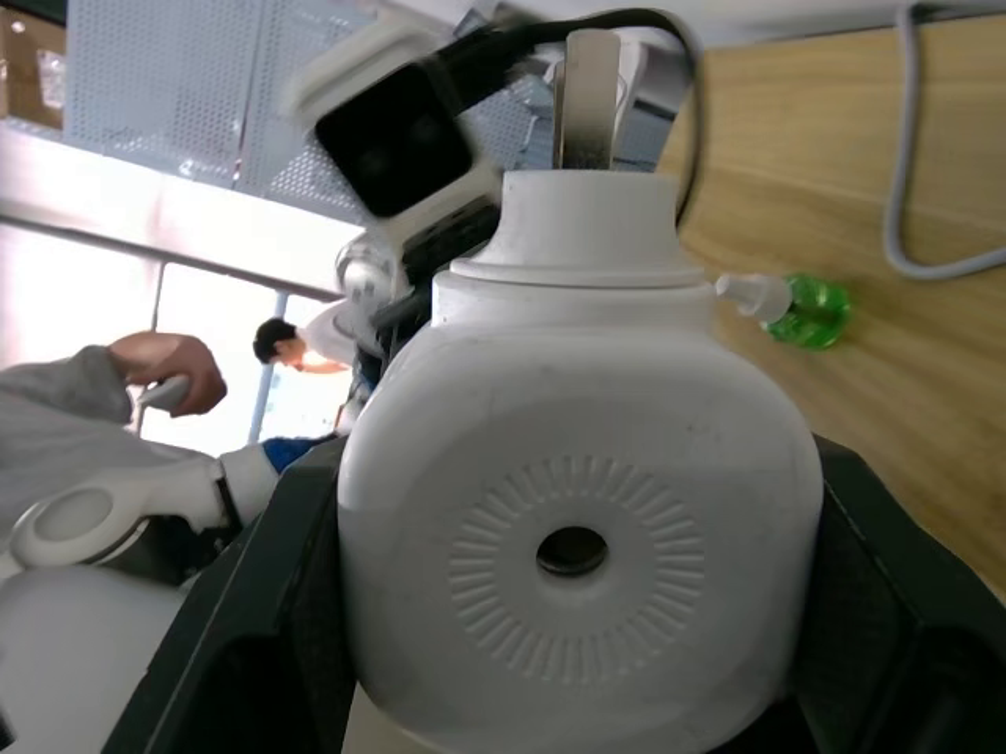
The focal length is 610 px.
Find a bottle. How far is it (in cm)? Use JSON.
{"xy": [802, 310], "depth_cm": 36.1}
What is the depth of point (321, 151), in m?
0.176
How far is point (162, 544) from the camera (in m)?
0.326
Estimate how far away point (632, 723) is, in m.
0.076
